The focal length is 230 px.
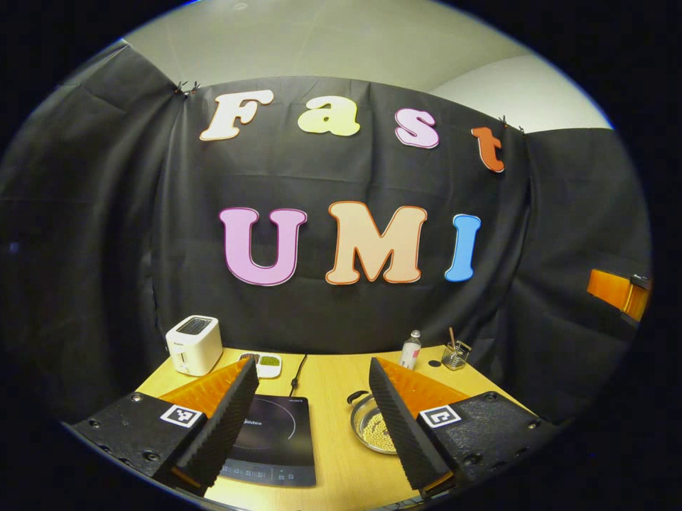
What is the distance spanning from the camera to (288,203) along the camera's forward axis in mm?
692

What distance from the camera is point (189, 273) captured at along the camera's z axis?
25.65 inches

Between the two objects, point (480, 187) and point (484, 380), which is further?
point (480, 187)

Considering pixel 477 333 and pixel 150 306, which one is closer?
pixel 150 306

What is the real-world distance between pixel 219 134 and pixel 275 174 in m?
0.308

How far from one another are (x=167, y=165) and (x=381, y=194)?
2.674 feet

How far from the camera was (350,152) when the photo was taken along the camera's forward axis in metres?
0.716

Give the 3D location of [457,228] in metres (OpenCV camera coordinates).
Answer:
(0.445, -0.118, 0.775)

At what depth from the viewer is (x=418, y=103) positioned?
74.9 cm

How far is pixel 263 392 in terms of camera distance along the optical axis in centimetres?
49.2

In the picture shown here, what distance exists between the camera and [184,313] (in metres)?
0.651

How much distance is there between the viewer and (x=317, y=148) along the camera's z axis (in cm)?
69.8

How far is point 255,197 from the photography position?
675 mm

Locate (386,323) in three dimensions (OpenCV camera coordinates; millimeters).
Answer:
(169, 276, 768)

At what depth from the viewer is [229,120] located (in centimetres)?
64.1

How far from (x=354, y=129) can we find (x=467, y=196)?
518mm

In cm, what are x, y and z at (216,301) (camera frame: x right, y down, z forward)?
(-42.0, 18.0, 67.2)

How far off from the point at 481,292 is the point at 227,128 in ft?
4.029

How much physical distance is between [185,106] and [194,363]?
3.704 feet

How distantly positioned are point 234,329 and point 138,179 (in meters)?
0.717
